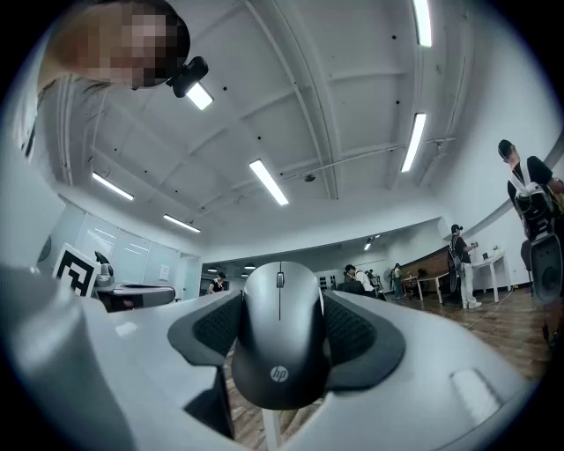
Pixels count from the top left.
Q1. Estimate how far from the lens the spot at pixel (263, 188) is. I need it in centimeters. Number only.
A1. 267.8

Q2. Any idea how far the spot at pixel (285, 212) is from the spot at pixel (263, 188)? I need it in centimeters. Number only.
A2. 175.6

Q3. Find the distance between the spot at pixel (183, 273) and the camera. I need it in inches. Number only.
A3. 175.9

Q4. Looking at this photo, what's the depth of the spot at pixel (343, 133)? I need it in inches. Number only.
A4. 84.5

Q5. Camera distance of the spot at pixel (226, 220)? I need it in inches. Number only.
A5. 204.9

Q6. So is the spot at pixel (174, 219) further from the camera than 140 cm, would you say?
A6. Yes

